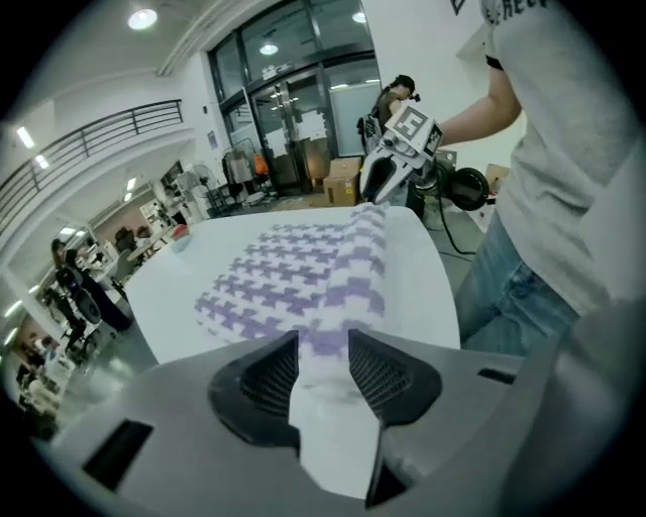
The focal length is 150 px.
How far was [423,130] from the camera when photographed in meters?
0.18

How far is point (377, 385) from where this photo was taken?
3.08 inches

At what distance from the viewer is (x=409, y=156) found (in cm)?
23.2

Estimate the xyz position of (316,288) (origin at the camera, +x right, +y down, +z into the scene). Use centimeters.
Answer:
(-1.3, 4.4, 24.9)

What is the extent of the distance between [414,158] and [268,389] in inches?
14.38

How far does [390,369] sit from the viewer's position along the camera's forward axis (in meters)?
0.07

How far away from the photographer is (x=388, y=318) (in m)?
0.18

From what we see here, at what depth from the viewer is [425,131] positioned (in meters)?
0.18

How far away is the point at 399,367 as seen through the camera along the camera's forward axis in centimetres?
6.1

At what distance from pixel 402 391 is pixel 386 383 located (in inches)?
0.67

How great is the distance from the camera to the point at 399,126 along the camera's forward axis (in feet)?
0.69

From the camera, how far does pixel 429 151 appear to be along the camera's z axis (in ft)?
0.67

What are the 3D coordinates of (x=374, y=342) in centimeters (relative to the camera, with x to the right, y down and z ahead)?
(3.1, 5.0, 8.6)

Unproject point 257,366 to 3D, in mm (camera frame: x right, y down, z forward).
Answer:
(-35, 54, 67)
